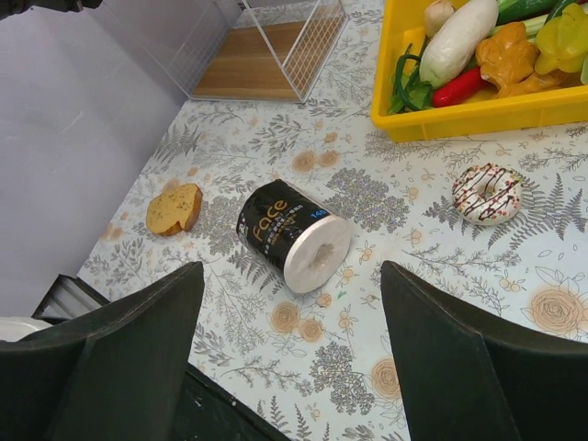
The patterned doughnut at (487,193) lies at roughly 382 mm from the camera.
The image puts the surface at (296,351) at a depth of 435 mm.
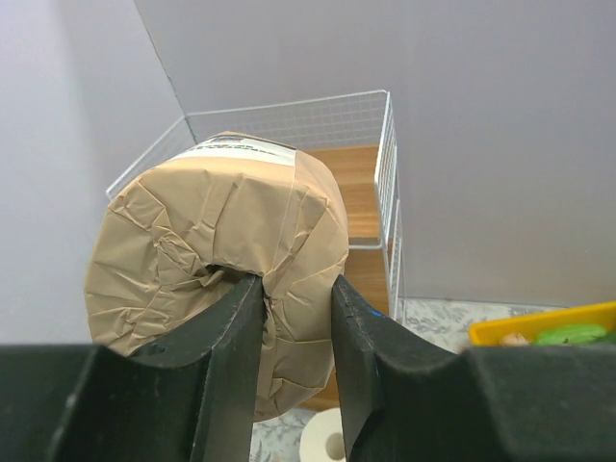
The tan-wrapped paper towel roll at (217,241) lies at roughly 129 mm from the camera.
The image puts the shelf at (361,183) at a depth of 440 mm.
